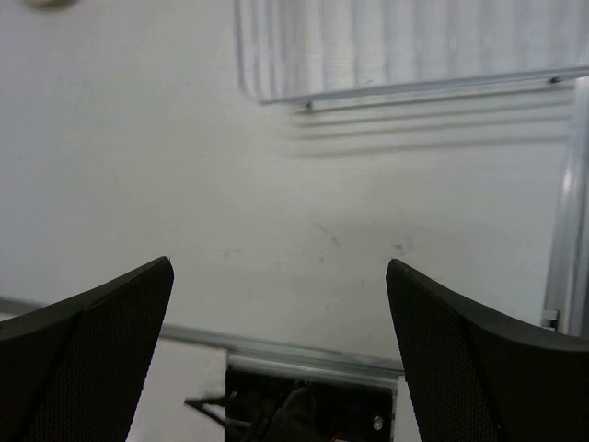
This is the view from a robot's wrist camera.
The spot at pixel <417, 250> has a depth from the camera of 38.2 centimetres.
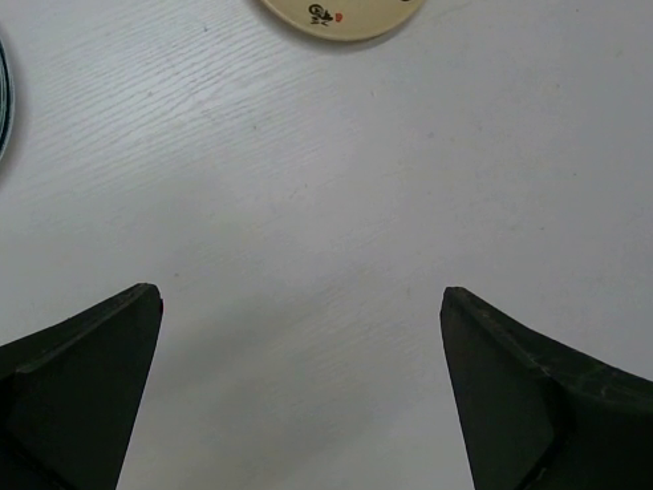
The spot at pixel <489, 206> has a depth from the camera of 41.1 centimetres.
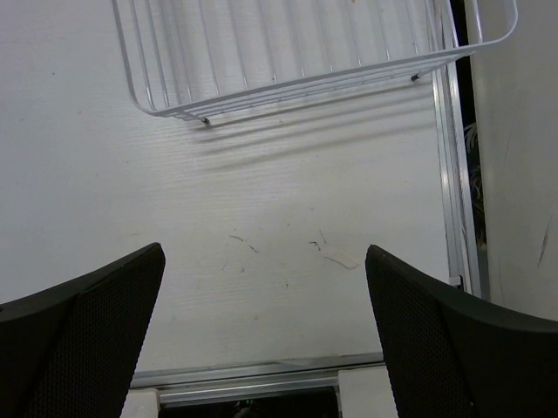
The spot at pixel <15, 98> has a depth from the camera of 38.1 centimetres.
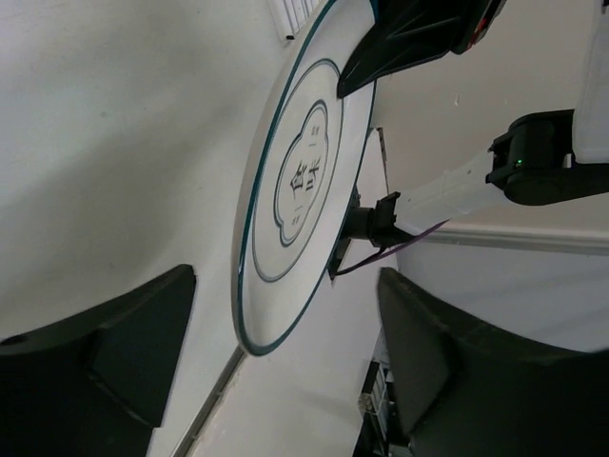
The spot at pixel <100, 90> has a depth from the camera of 28.8 centimetres.
